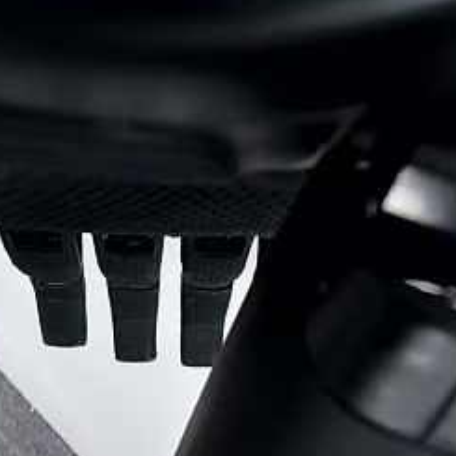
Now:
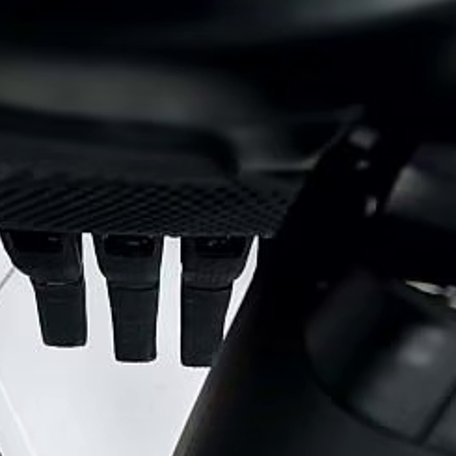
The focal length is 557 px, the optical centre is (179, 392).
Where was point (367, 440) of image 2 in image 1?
on the gripper
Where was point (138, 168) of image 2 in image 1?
on the gripper
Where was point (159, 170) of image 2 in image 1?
on the gripper
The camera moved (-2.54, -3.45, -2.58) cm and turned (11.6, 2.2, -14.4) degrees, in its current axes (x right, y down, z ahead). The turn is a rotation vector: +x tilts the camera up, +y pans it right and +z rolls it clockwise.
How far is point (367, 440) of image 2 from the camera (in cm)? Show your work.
Match in image 1: it moves with the camera, so can't triangulate
Estimated depth ≈ 4.3 cm
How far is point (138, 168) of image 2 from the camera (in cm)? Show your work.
Match in image 1: it moves with the camera, so can't triangulate
Estimated depth ≈ 5.2 cm
